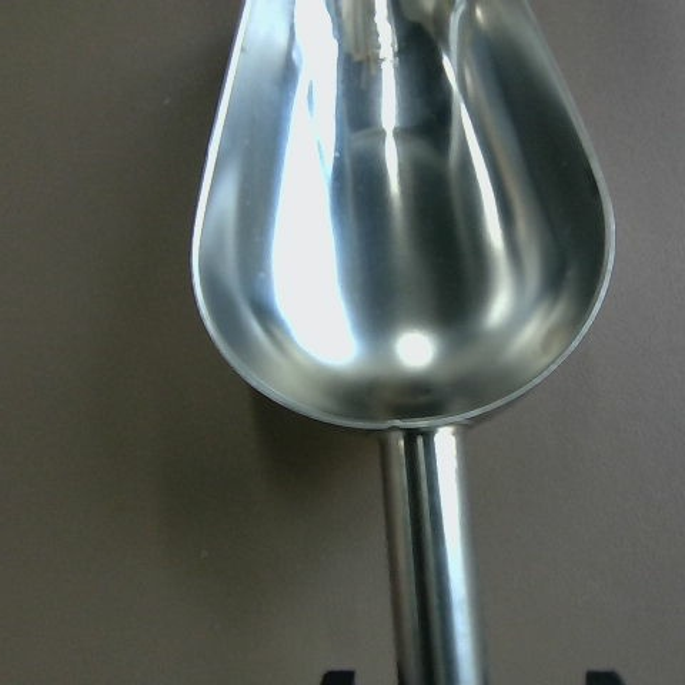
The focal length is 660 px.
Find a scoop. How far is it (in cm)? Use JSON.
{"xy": [403, 246], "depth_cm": 17.7}
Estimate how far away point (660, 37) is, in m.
0.200
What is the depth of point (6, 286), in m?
0.198
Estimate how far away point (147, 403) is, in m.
0.191
